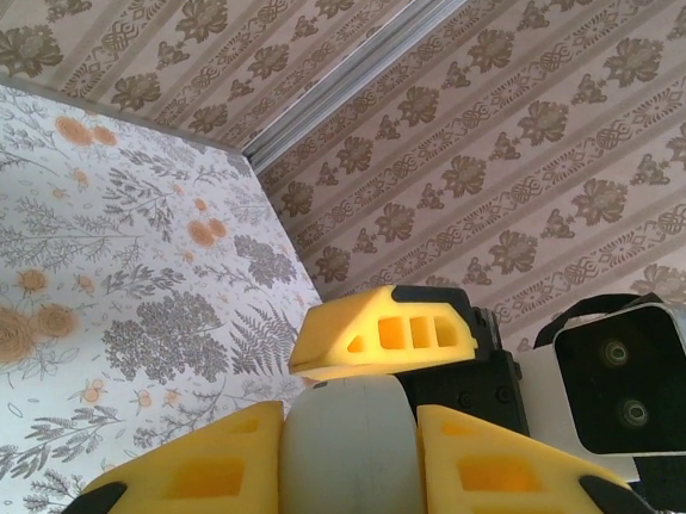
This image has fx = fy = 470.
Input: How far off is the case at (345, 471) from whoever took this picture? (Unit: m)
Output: 0.068m
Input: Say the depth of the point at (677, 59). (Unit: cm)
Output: 61.1cm
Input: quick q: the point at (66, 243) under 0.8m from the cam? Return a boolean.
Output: true
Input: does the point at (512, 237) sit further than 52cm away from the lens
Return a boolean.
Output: true
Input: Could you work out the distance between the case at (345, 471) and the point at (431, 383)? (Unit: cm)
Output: 12.7cm
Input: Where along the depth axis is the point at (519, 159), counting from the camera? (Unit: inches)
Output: 27.3in
